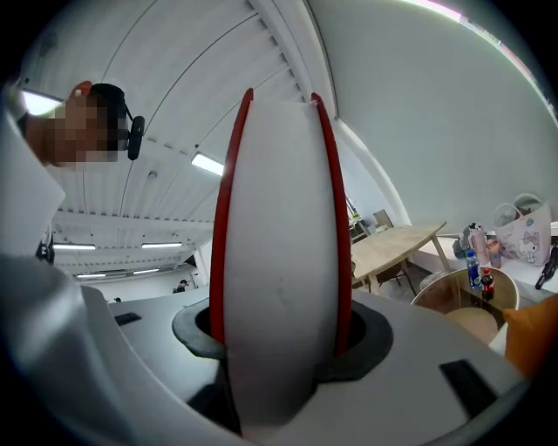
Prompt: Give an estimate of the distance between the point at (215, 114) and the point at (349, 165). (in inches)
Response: 89 inches

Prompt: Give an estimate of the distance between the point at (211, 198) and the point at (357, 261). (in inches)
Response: 120 inches

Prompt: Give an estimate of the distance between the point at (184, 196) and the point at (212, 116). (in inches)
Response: 69 inches

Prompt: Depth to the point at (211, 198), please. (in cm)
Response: 288 centimeters

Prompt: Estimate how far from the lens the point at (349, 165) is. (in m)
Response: 2.17 meters

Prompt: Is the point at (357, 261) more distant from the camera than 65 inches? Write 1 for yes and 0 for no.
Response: 0

